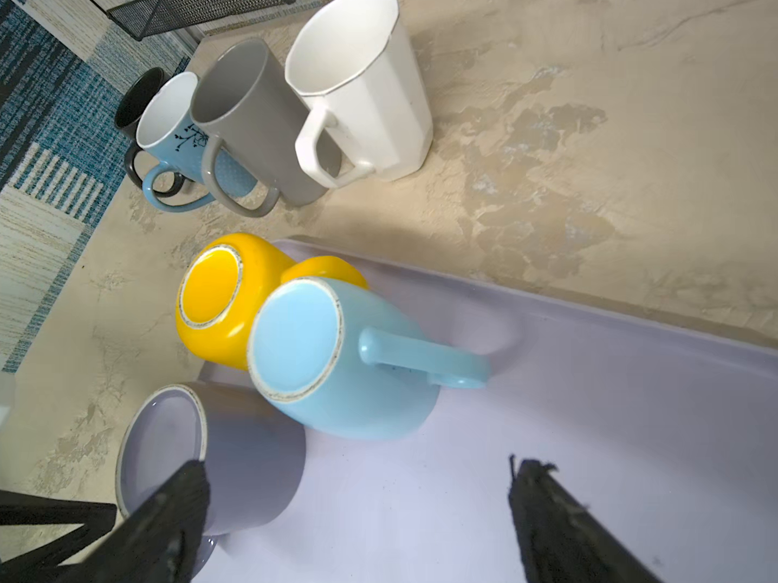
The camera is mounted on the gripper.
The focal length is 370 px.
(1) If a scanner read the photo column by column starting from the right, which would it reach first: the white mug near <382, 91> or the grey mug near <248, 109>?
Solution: The white mug
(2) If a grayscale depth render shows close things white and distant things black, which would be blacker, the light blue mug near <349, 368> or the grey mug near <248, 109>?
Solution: The grey mug
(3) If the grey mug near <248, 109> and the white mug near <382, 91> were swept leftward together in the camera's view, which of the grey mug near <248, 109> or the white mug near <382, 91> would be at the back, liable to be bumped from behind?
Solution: The white mug
